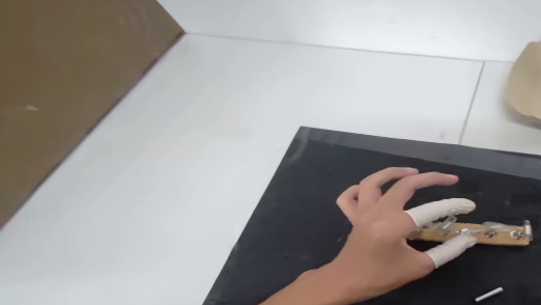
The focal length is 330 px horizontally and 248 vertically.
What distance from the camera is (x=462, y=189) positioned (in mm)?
275

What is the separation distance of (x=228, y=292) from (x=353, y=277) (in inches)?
5.49

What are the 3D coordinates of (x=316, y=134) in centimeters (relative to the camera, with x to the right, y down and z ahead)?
(5.0, -2.7, 39.2)

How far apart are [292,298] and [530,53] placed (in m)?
0.39

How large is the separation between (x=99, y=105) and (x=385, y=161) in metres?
0.35

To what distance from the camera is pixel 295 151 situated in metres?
0.39

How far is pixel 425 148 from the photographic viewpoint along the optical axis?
327 mm

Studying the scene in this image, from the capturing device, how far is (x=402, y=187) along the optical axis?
241 mm

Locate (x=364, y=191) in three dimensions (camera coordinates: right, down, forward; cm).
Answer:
(6.9, 3.7, 25.5)

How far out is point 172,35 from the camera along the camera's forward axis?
0.57 m

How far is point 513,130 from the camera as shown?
0.30m

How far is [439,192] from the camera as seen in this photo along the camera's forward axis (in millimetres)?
280

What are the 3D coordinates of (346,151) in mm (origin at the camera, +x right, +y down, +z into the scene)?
(77, -5, 361)

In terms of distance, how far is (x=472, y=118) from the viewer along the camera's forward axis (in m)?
0.33

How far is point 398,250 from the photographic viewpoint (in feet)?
0.69
